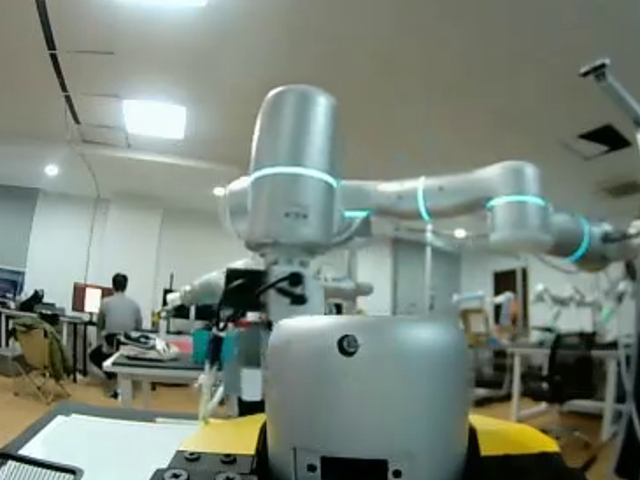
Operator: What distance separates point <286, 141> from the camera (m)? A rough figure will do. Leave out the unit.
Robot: 0.4
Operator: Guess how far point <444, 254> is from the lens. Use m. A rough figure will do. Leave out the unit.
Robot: 5.2
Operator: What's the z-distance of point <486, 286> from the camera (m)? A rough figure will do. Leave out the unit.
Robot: 5.3
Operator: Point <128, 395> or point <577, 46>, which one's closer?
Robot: point <128, 395>
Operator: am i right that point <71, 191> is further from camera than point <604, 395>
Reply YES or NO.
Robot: YES.
